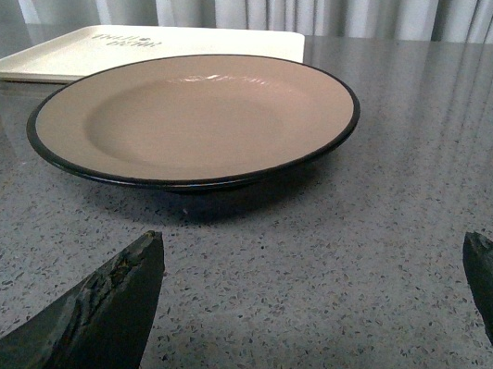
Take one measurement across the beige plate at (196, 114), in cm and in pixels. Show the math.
Actual size ≈ 20.2 cm
Edges: (28, 136), (360, 111)
Size in the image = √((360 − 28)² + (136 − 111)²) = 333 px
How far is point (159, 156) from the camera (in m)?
0.257
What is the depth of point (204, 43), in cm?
60.6
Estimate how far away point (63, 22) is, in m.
0.743
